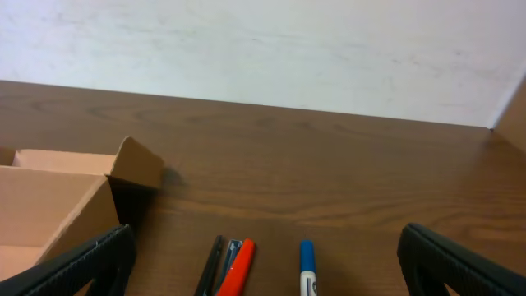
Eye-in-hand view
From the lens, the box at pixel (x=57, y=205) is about 9 inches away.
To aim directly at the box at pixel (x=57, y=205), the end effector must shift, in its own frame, down.
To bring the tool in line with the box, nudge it left.
